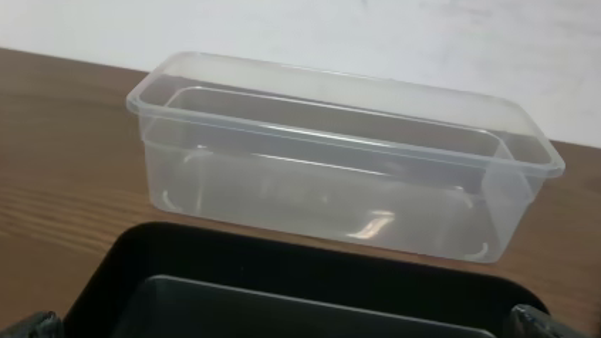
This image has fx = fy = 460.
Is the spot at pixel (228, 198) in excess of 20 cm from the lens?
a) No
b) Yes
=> b
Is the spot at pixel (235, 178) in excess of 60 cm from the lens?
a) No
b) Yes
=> a
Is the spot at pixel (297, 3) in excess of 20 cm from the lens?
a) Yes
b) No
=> a
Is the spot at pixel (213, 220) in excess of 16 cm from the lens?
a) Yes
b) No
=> a
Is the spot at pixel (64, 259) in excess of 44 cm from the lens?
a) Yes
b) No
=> b
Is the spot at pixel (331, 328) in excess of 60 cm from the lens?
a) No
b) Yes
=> a
